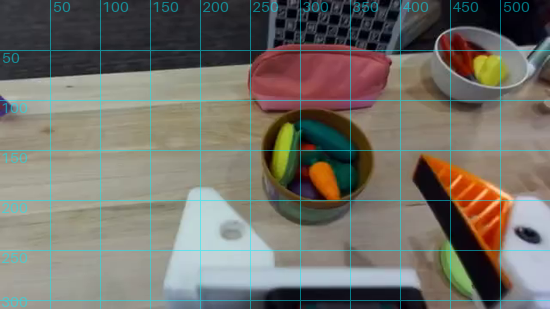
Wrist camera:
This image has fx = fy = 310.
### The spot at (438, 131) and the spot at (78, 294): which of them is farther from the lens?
spot at (438, 131)

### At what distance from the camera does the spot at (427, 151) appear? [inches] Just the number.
20.7

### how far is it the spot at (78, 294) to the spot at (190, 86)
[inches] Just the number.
15.1

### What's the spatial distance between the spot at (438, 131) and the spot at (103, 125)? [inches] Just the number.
23.1

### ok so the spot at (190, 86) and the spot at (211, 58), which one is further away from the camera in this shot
spot at (211, 58)

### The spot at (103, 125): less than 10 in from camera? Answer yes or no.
no

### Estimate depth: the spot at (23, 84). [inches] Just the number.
23.4

